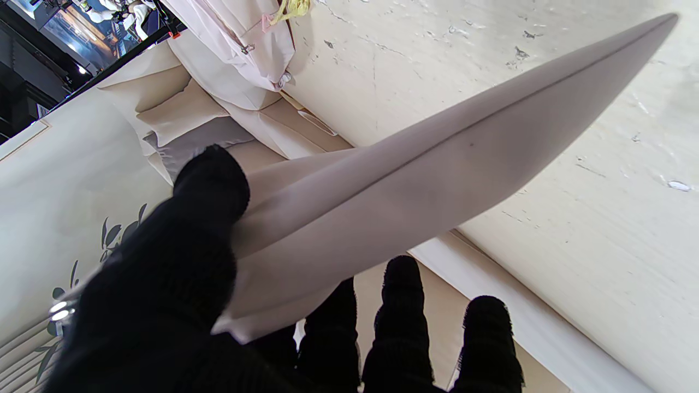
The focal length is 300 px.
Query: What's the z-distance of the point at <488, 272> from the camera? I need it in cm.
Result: 42.9 cm
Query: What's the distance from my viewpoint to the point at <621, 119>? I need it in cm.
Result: 16.6 cm
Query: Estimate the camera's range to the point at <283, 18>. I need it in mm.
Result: 379 mm
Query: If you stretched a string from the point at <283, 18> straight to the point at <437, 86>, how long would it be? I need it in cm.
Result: 23.0 cm
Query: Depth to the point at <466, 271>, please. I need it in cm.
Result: 43.1 cm
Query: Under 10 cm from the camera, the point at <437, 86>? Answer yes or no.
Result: no
